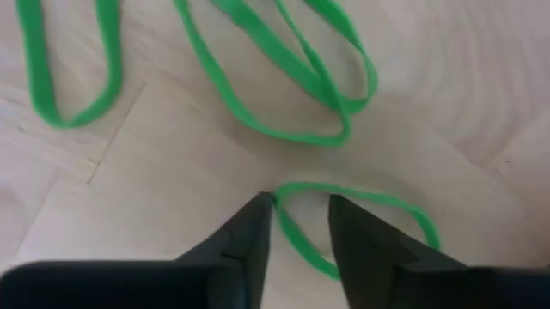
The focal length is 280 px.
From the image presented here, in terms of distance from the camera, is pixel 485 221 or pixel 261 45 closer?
pixel 261 45

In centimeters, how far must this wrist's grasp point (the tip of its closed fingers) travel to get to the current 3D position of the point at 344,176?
1.9

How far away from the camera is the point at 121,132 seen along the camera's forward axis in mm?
100

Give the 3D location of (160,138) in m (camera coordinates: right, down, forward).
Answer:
(-0.043, -0.006, 0.101)

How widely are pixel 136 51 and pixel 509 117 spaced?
5.39 inches

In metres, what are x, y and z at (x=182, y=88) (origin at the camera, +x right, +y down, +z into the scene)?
(-0.033, -0.023, 0.096)

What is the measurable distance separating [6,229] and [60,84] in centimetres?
6.5

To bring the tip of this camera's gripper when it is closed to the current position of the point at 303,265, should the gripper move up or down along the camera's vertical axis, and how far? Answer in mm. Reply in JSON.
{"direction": "down", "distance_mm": 30}

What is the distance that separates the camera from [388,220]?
11.6cm

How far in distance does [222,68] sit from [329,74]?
37mm

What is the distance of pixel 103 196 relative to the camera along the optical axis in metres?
0.107

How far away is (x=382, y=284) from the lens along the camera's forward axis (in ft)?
0.212

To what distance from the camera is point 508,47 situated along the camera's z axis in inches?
3.81

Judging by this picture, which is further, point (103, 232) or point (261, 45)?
point (103, 232)

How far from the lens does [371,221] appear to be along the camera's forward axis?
0.264 ft

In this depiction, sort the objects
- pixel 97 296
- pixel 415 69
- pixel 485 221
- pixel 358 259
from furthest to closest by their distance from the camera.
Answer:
pixel 485 221 > pixel 415 69 > pixel 358 259 > pixel 97 296

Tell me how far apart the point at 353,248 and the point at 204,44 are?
0.260 feet

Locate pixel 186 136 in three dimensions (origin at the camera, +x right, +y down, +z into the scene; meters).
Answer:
(-0.033, -0.007, 0.102)

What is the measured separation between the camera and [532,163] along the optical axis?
0.111 metres

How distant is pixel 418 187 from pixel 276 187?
5.8cm

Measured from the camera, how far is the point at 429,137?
106 millimetres

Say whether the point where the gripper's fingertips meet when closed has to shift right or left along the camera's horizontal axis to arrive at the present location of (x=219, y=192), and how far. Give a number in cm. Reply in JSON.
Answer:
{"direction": "left", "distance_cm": 3.3}

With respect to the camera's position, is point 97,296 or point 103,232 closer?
point 97,296

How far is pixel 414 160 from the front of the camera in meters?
0.108

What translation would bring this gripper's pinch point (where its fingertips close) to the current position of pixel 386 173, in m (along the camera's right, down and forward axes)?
(0.032, -0.011, 0.000)

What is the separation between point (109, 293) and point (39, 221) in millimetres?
104

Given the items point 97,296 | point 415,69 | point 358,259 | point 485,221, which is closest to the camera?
point 97,296
